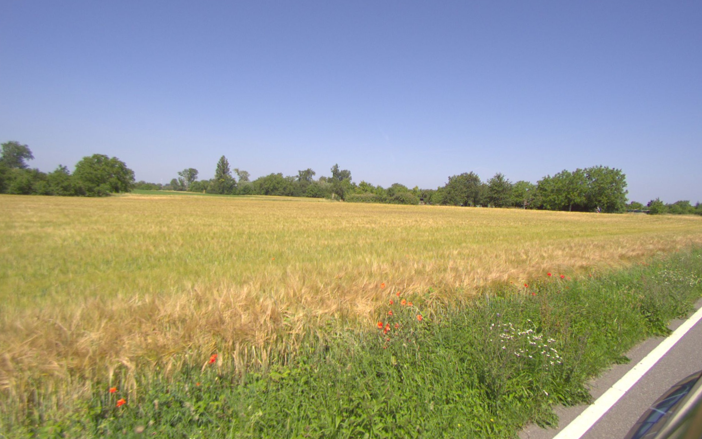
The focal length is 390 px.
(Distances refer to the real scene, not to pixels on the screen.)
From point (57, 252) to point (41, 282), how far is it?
367cm

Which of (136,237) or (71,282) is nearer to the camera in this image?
(71,282)

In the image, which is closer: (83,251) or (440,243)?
(83,251)

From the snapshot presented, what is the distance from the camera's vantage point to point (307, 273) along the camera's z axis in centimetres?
720

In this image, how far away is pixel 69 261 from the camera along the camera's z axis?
795 centimetres

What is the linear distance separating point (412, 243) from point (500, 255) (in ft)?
13.2

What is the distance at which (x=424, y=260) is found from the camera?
32.1 feet

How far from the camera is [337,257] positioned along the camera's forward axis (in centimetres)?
975

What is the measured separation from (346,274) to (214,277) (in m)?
2.27

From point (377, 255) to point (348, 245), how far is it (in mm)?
1815

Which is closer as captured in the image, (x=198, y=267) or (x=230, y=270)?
(x=230, y=270)

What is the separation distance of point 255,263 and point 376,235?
8.68 meters

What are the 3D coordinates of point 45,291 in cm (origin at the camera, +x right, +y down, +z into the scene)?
(-449, 102, 572)

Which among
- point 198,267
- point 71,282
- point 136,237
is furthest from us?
point 136,237

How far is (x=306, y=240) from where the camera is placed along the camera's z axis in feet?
43.5

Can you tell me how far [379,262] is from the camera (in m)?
8.75

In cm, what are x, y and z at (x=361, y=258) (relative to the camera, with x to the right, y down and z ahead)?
(26, 90, 937)

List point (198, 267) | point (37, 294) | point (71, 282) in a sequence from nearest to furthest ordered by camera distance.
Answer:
point (37, 294) → point (71, 282) → point (198, 267)

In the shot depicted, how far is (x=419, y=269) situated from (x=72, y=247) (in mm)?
9397

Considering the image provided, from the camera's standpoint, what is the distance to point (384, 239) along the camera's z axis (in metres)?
14.2

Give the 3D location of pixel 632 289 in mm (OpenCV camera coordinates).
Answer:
(4855, 1157, 6777)

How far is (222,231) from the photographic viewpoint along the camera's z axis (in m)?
14.5

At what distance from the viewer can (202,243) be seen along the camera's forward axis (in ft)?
36.6
